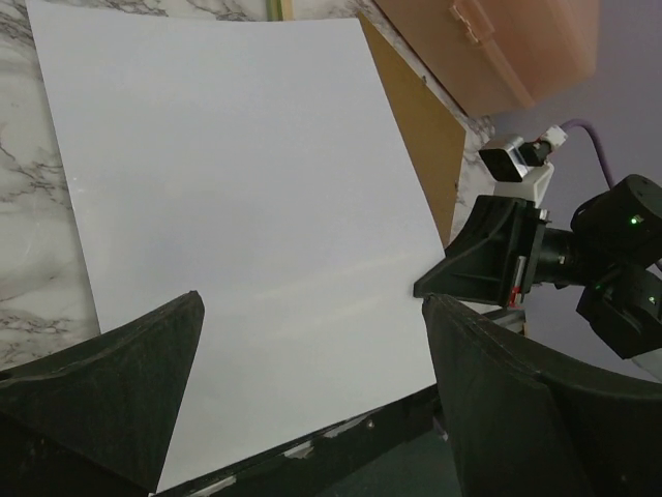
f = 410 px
sensor-to-pixel (183, 378) distance: 12.6 cm
range pixel (548, 451) to pixel (297, 220): 30.3 cm
pixel (297, 220) depth from viewpoint: 35.6 cm
farthest of pixel (156, 341) and pixel (550, 94): pixel (550, 94)
range to pixel (548, 451): 6.7 cm
pixel (421, 174) distance from lens: 63.9 cm
pixel (189, 29) distance to camera: 37.9 cm
